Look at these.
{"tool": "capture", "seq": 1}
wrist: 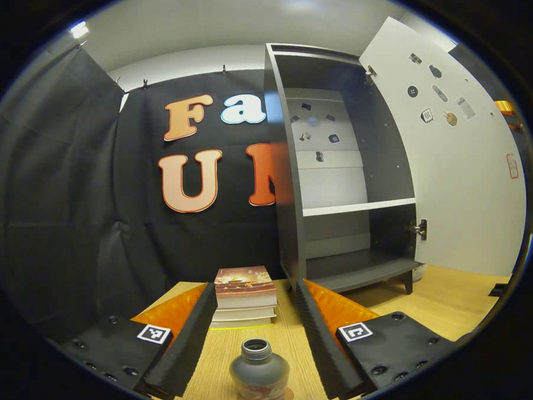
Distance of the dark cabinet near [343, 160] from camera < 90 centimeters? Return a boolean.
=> True
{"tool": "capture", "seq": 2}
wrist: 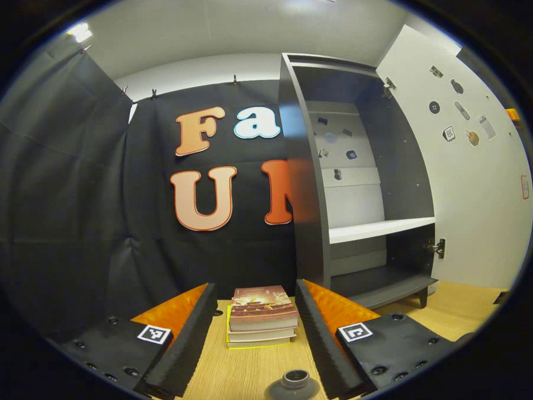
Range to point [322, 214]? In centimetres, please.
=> Approximately 36.6 centimeters.
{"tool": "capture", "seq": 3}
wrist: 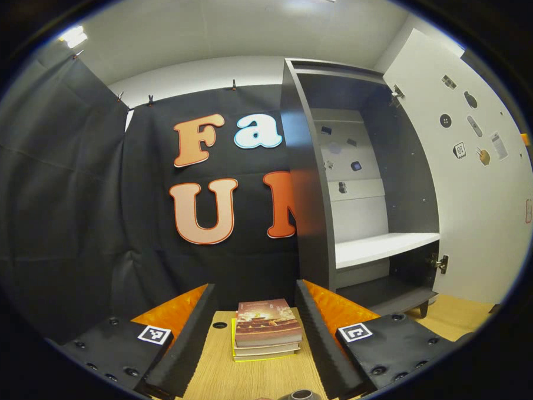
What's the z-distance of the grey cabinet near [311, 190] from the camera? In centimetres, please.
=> Approximately 43.7 centimeters.
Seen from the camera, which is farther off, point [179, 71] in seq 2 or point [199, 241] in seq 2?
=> Point [179, 71] in seq 2.
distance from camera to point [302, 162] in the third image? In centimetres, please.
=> Approximately 48.5 centimeters.
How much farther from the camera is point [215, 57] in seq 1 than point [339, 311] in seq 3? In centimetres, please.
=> 130.7 centimeters.
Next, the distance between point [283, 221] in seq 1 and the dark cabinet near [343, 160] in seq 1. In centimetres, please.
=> Approximately 36.9 centimeters.
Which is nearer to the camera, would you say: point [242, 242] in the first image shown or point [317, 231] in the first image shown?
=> Point [317, 231] in the first image shown.
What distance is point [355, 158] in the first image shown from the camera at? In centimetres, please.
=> Approximately 67.9 centimeters.
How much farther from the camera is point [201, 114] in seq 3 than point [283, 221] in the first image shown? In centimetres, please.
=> 31.0 centimeters.
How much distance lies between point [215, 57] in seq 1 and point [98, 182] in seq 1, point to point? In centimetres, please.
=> Approximately 184.2 centimeters.
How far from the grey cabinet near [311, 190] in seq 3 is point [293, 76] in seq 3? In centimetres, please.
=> Approximately 35.5 centimeters.
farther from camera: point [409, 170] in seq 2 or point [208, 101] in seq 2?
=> Point [208, 101] in seq 2.
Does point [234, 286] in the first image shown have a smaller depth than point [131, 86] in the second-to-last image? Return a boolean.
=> True
